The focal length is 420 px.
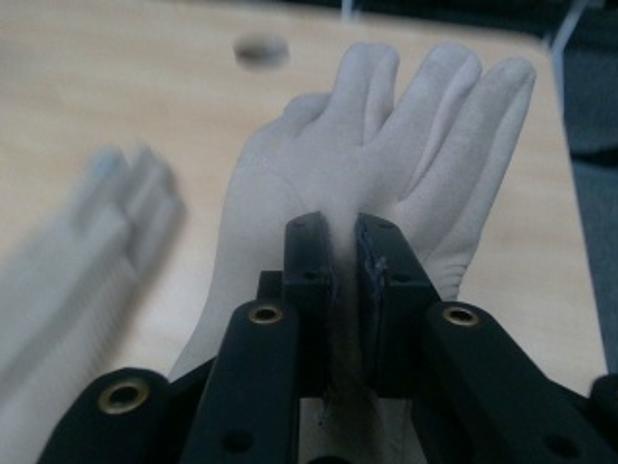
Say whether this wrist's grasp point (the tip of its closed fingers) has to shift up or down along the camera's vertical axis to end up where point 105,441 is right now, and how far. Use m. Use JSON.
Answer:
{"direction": "down", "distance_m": 0.018}

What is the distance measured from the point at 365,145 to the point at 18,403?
19.3 centimetres

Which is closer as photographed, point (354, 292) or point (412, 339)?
point (412, 339)

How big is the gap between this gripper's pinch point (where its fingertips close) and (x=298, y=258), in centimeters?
3.4

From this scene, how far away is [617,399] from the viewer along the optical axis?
0.055 m

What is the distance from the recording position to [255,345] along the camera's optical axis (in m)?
0.062

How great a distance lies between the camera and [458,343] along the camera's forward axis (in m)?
0.064

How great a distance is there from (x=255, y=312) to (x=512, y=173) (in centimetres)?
26.6

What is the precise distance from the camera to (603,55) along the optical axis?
61.62 inches

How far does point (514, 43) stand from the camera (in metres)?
0.395

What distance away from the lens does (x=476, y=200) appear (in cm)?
12.9

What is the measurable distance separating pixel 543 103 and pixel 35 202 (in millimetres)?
378

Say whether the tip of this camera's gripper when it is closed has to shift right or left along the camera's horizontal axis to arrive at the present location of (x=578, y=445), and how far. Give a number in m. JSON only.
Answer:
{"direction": "right", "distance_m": 0.023}

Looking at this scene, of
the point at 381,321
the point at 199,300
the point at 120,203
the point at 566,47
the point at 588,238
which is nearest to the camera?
the point at 381,321

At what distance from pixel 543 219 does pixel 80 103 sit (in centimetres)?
34.6

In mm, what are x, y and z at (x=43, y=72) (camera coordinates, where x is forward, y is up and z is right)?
(353, 138, -230)

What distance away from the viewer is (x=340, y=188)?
0.348ft

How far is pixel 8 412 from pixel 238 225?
0.532 feet

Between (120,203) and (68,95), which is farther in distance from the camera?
(68,95)

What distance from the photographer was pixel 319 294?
0.239 feet

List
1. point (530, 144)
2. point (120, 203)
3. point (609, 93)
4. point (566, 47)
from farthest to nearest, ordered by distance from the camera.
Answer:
point (566, 47) → point (609, 93) → point (530, 144) → point (120, 203)

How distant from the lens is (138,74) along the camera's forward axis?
35.3cm

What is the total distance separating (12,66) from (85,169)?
16.7cm

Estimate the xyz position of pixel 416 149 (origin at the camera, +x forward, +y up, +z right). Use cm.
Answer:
(11.7, 2.3, 2.9)

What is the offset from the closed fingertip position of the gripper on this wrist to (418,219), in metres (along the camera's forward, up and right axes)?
(0.003, 0.010, 0.024)

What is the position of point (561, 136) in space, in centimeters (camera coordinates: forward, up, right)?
(31.2, 7.0, 18.5)
